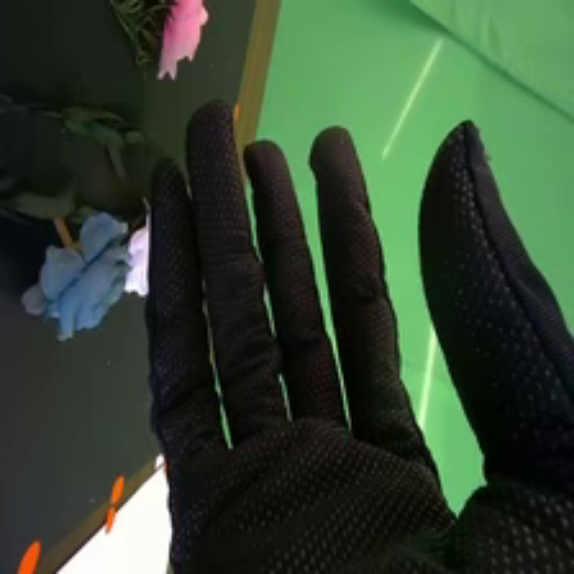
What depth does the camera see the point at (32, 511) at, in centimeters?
18.3
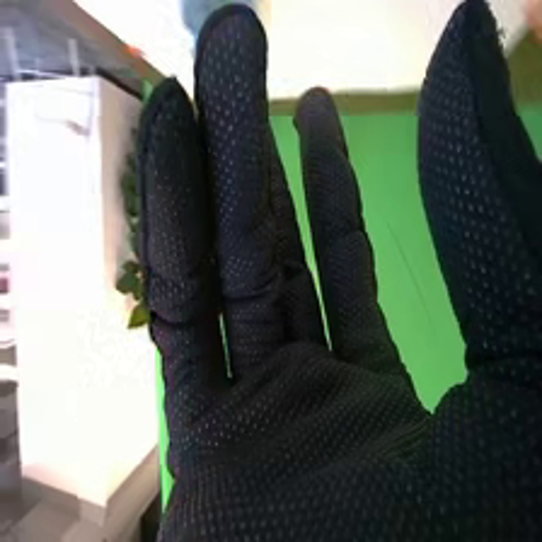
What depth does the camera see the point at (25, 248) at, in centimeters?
280.6
